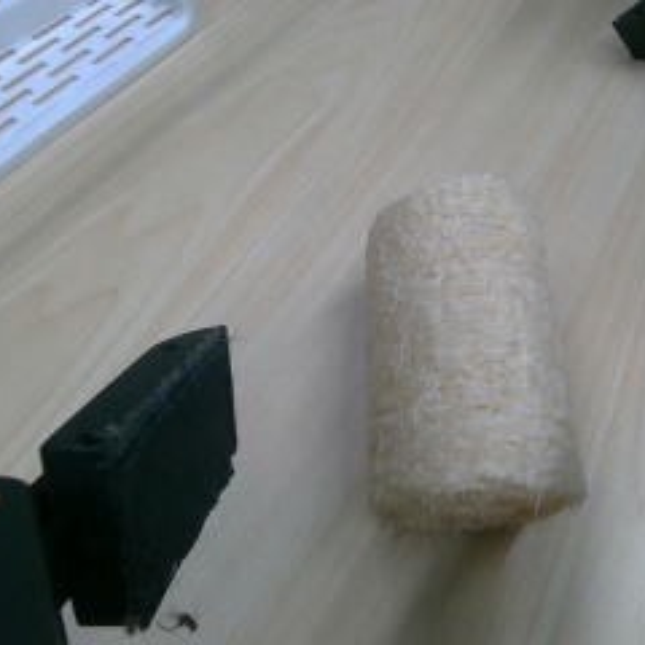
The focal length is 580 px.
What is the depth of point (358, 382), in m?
0.169
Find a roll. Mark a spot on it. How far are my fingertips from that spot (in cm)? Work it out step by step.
Where the fingertips would meet: pixel (461, 356), depth ≈ 11.2 cm
Roll: pixel (468, 361), depth ≈ 12.0 cm
Ahead = object depth - fingertip depth = 12.0 - 11.2 = 0.8 cm
Right of the fingertips ≈ 0.2 cm
Down from the fingertips ≈ 0.2 cm
Total distance = sqrt(ahead^2 + right^2 + down^2) = sqrt(0.8^2 + 0.2^2 + 0.2^2) = 0.8 cm
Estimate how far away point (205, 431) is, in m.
0.084
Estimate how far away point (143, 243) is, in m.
0.195
